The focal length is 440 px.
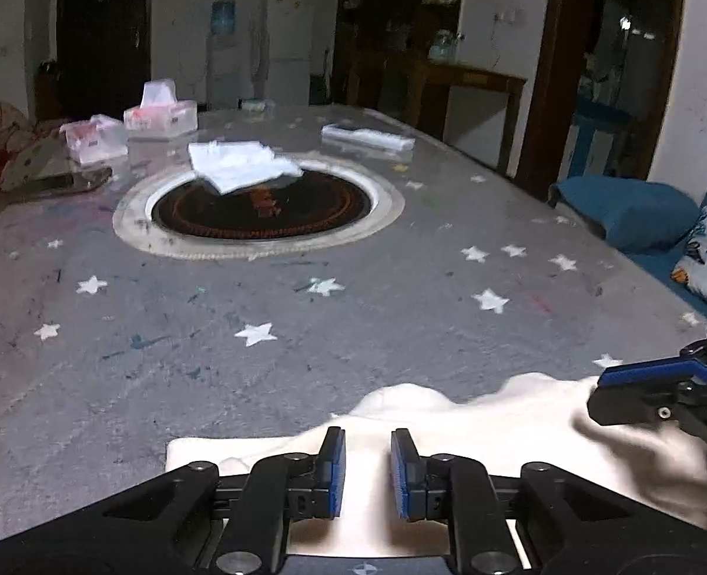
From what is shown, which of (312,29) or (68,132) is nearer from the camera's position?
(68,132)

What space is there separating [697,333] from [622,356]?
0.401ft

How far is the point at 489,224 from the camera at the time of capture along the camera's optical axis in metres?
0.438

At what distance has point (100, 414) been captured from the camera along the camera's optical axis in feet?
0.633

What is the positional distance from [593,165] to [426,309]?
130.89 inches

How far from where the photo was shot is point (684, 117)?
1385mm

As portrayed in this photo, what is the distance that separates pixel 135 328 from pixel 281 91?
4538 mm

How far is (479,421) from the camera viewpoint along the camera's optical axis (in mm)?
186

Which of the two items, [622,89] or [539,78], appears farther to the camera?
[622,89]

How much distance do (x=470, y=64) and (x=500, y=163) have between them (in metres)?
0.745

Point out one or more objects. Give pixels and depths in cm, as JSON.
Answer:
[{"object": "star-patterned worktop", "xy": [246, 342], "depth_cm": 25.3}, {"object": "cream garment", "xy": [482, 430], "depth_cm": 18.2}, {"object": "dark round inset", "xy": [259, 207], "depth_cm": 44.5}]

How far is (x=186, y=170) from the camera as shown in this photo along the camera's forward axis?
54.5 centimetres

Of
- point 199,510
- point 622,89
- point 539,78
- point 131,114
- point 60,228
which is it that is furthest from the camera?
point 622,89

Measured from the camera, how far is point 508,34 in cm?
227.2

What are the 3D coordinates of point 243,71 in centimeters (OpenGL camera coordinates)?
(-120.5, 238.0, -425.4)

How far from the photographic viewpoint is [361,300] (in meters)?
0.298

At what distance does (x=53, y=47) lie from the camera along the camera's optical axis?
319.2 cm

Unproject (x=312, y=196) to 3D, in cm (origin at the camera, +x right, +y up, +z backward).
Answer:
(-4.5, 10.1, -47.5)
